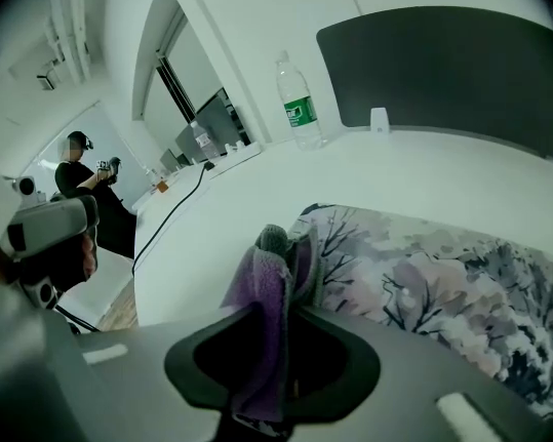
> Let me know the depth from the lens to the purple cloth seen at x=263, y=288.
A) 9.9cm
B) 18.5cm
A
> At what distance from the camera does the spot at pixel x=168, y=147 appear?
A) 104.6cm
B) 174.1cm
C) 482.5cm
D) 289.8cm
B
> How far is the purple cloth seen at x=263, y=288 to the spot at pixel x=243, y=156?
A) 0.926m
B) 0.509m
B
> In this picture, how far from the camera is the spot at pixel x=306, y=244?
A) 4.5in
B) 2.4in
A
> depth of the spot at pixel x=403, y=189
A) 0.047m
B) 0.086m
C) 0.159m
C
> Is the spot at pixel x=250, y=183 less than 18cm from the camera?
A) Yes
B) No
B
